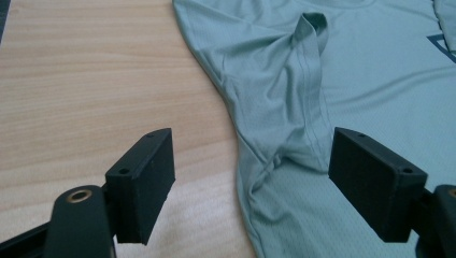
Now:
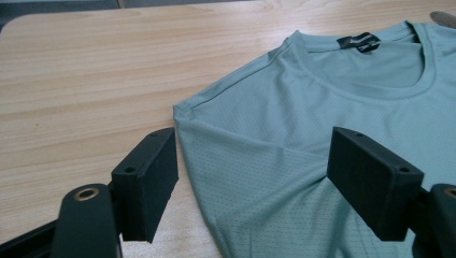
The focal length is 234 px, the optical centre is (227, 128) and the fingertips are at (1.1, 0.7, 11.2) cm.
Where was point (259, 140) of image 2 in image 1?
[235, 18]
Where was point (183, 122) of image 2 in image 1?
out of view
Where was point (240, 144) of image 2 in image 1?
[220, 17]
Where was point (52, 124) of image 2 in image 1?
out of view
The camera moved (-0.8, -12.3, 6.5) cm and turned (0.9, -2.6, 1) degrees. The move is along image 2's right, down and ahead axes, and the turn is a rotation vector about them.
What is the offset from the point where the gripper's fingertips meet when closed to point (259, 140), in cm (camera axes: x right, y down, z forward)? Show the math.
In image 1: (235, 18)
Lens distortion: small
With the camera's turn undone = (235, 18) rotated by (-0.9, 2.6, -1) degrees = (244, 22)
Disparity in y = 22 - 140 = -118 px
Pixels from centre = 22 - 128 = -106 px
Depth = (focal length × move down - pixels from centre × move ahead) / disparity = (234 × (-12.3) - (-106) × 6.5) / (-118) = (-2878.2 - (-689)) / (-118) = -2189.2 / (-118) = 18.6 cm
Right of the camera = (x - centre x) × depth / focal length = (259 - 227) × 18.6 / 234 = 2.5 cm
Down from the camera = (y - centre y) × depth / focal length = (140 - 128) × 18.6 / 234 = 1.0 cm
Offset = (right, down, depth) - fingertips = (2.5, 1.0, 18.6) - (1.1, 0.7, 11.2) = (1.4, 0.3, 7.4) cm
If I closed now, would that point be between the fingertips? no
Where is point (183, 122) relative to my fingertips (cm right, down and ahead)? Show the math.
In image 1: out of view, so can't triangulate
Depth ≈ 17.5 cm
Right of the camera = (x - centre x) × depth / focal length = (183 - 227) × 17.5 / 234 = -3.3 cm
Down from the camera = (y - centre y) × depth / focal length = (122 - 128) × 17.5 / 234 = -0.4 cm
Offset = (right, down, depth) - fingertips = (-3.3, -0.4, 17.5) - (1.1, 0.7, 11.2) = (-4.4, -1.1, 6.3) cm
If I closed now, would that point be between the fingertips? no
